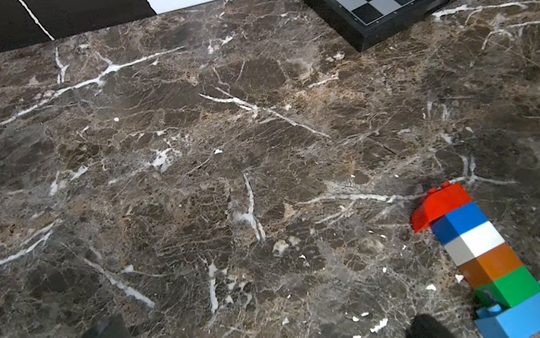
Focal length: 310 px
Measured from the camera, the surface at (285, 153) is 355 mm away.
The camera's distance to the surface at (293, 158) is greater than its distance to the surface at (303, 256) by 48 mm.
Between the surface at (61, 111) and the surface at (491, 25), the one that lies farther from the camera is the surface at (491, 25).
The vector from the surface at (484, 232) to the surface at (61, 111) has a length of 473 mm.
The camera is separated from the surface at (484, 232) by 279 mm.
